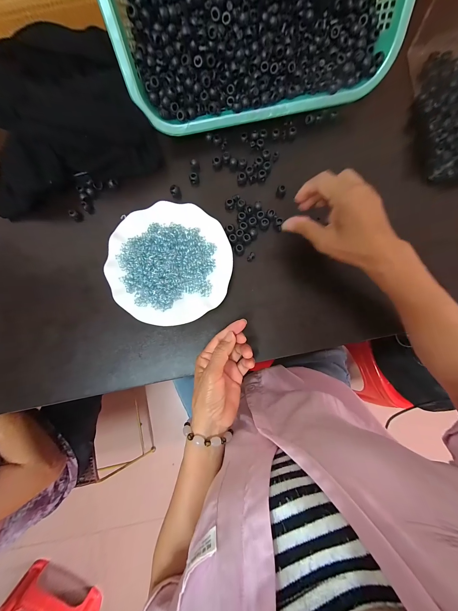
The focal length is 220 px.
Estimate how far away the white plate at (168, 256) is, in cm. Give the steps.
Edges: (104, 264), (233, 263)
Physical size ≈ 19.9 cm
Apparent size = √((233 - 104)² + (264 - 263)²) = 129 px
Distance from the camera = focal length · physical size / apparent size = 220 · 19.9 / 129 = 33.9 cm
